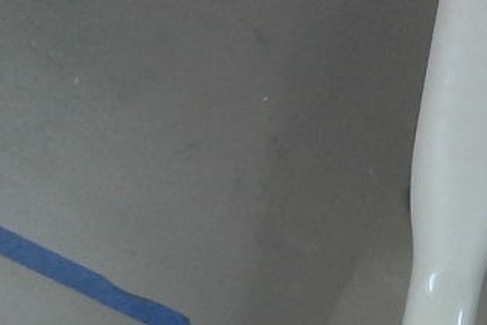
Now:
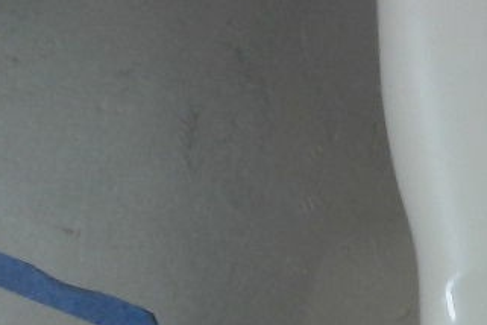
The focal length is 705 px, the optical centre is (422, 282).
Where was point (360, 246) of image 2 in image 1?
[345, 281]
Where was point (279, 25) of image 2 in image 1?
[304, 123]
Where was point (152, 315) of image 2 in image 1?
[187, 319]
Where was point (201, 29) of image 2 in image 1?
[249, 121]
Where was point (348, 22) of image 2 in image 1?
[351, 126]
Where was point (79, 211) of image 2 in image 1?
[144, 239]
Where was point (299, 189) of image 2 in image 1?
[306, 236]
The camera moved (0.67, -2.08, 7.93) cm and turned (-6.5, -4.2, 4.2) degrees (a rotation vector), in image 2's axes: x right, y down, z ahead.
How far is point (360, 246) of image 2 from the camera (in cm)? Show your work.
Match in image 1: (345, 281)
Lens distortion: small
Without the rotation = (345, 281) rotated by (6.5, 4.2, -4.2) degrees = (394, 205)
Shift in y = 205 - 246 = -41 px
Pixels from centre = 205 - 282 = -77 px
Depth = (focal length * move down - pixels from centre * move ahead) / shift = (705 * (-2.08) - (-77) * 7.93) / (-41) = (-1466.4 - (-610.61)) / (-41) = -855.79 / (-41) = 20.9 cm
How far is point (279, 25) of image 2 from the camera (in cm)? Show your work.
Match in image 1: (304, 123)
Lens distortion: small
Without the rotation = (304, 123) rotated by (6.5, 4.2, -4.2) degrees = (339, 46)
Shift in x = 339 - 279 = 60 px
Pixels from centre = 339 - 422 = -83 px
Depth = (focal length * move right - pixels from centre * move ahead) / shift = (705 * 0.67 - (-83) * 7.93) / 60 = (472.35 - (-658.19)) / 60 = 1130.54 / 60 = 18.8 cm
